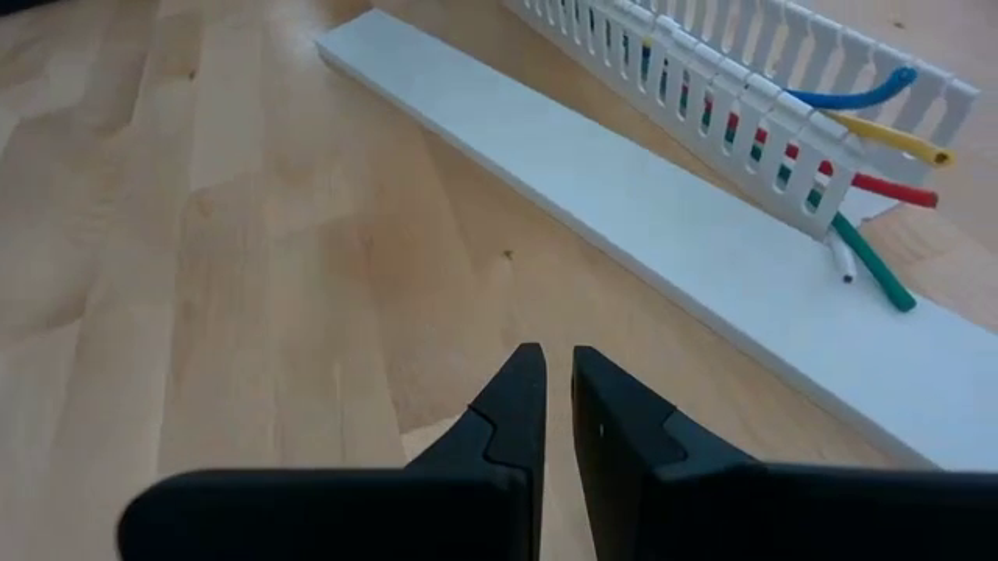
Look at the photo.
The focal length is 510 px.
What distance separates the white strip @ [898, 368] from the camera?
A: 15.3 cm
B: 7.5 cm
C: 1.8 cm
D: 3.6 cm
A: 15.3 cm
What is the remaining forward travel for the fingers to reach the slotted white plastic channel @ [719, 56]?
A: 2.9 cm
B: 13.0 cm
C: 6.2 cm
B: 13.0 cm
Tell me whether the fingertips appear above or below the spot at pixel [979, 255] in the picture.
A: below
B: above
A: below
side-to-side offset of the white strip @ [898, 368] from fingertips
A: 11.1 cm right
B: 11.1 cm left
A: 11.1 cm right
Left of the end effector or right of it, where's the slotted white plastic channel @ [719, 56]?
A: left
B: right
B: right
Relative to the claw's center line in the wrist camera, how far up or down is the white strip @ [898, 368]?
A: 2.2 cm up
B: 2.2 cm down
B: 2.2 cm down
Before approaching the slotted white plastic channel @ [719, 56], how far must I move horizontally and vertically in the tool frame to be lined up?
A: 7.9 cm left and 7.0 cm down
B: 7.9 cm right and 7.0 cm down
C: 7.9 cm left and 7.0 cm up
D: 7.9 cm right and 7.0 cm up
D: 7.9 cm right and 7.0 cm up
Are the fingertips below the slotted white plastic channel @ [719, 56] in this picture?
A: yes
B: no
A: yes
